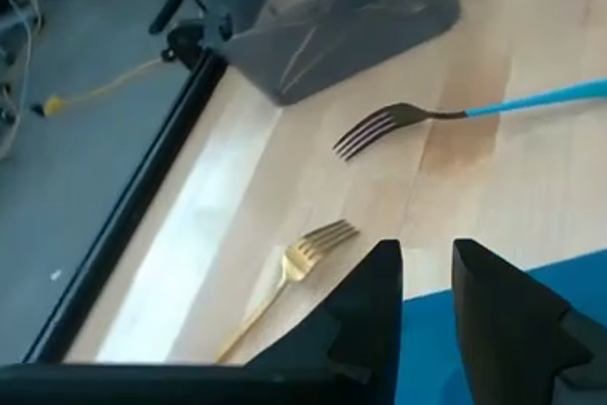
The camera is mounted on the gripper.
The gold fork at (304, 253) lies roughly 0.22 m from the fingertips.
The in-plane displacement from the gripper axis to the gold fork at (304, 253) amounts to 0.05 m to the left and 0.10 m down.
